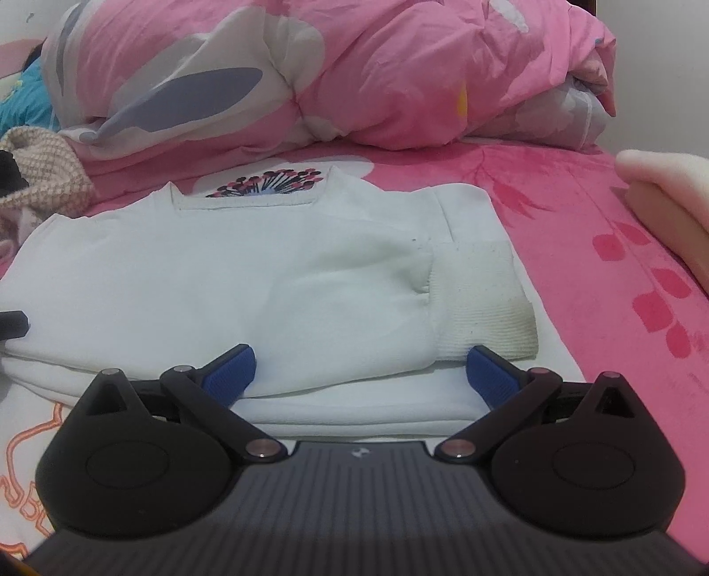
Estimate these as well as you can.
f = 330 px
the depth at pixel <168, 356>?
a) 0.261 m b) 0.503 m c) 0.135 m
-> c)
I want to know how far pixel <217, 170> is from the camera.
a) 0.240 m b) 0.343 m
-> b)
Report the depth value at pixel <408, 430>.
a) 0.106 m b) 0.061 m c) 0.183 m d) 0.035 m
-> a)
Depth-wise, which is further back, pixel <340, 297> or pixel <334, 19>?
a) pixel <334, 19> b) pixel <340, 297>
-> a)
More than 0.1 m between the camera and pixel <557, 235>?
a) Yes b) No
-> a)
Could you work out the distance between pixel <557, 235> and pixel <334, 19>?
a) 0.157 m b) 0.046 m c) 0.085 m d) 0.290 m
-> d)
